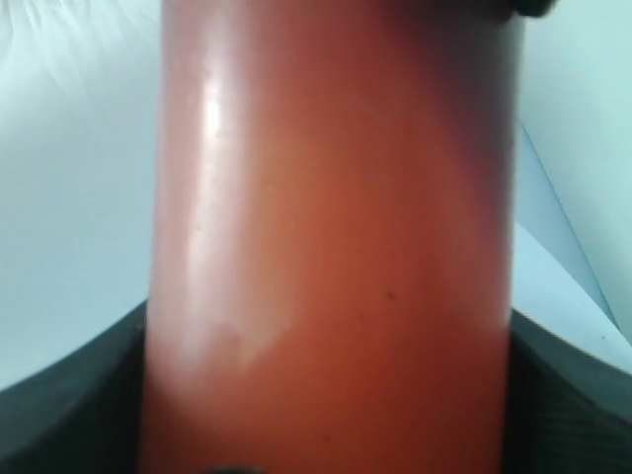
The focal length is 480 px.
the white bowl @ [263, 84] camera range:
not found
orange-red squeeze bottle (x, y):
[327, 248]
